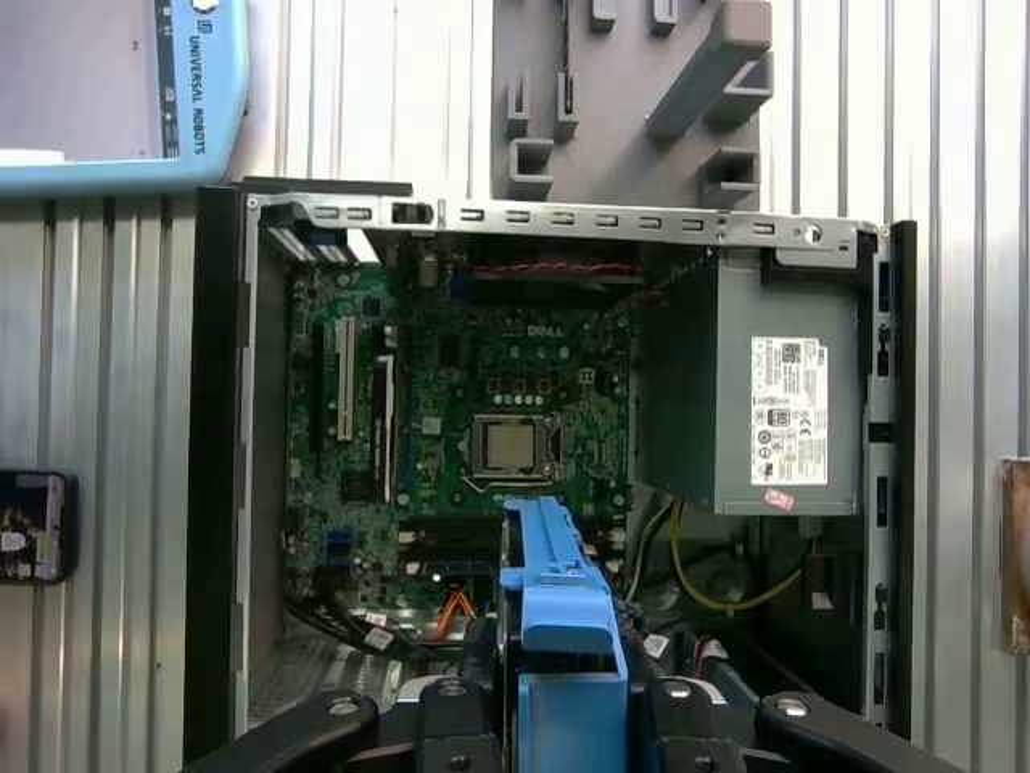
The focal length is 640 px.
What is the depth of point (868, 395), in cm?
33.1
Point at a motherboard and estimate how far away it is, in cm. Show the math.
Position in the image: (483, 419)
Edge pixels: (289, 434), (632, 443)
Span in the image = √((632 - 289)² + (443 - 434)²) = 343 px
Actual span ≈ 24.6 cm
Distance from the camera = focal length × actual span / span in the image = 640 × 24.6 / 343 = 45.9 cm
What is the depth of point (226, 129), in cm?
42.5
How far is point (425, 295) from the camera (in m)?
0.457
